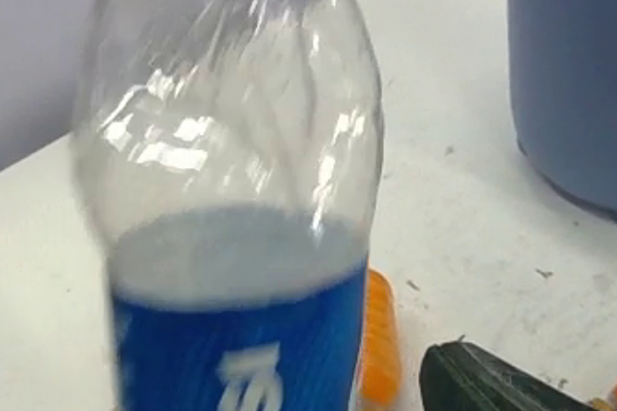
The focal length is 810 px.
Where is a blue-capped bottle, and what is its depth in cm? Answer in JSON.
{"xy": [230, 80], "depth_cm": 13.5}
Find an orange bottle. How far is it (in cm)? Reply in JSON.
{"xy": [377, 382], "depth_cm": 48.8}
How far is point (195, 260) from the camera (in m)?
0.141
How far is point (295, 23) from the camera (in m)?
0.136
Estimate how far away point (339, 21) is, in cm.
14.2
